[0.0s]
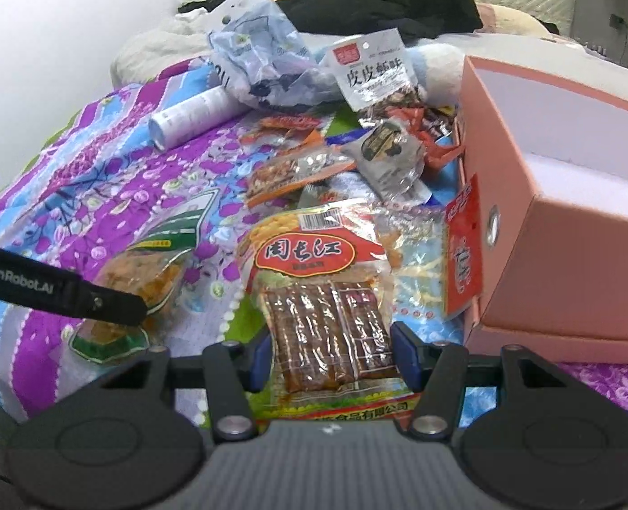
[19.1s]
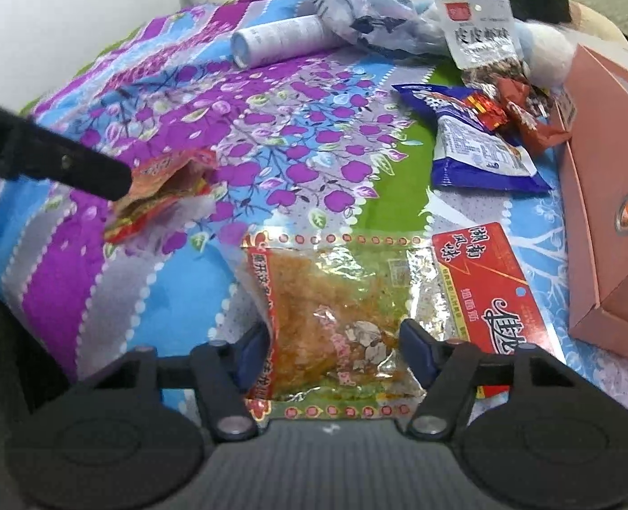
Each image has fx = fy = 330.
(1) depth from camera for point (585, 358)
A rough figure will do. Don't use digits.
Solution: fourteen centimetres
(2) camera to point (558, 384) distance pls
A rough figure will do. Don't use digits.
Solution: six centimetres
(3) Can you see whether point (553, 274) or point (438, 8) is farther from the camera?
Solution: point (438, 8)
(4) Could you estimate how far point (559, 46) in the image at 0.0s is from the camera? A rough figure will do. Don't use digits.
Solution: sixty-three centimetres
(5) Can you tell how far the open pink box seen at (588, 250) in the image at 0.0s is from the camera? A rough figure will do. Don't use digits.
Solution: eleven centimetres
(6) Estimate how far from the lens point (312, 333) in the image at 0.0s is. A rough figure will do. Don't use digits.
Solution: thirteen centimetres
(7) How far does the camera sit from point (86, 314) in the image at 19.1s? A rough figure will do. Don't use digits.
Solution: seventeen centimetres
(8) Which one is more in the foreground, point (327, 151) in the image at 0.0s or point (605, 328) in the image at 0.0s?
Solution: point (605, 328) in the image at 0.0s
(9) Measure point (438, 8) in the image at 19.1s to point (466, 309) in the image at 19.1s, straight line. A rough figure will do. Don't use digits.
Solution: thirty-seven centimetres
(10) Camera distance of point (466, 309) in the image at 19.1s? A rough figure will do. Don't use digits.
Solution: sixteen centimetres
